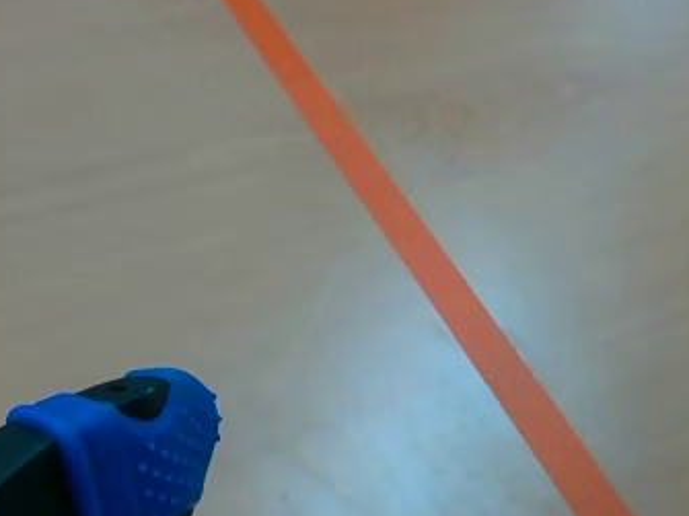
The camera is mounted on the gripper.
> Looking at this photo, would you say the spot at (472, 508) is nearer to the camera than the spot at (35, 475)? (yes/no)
no
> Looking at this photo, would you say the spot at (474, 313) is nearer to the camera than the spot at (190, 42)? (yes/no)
yes
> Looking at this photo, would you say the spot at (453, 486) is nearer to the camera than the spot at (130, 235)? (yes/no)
yes
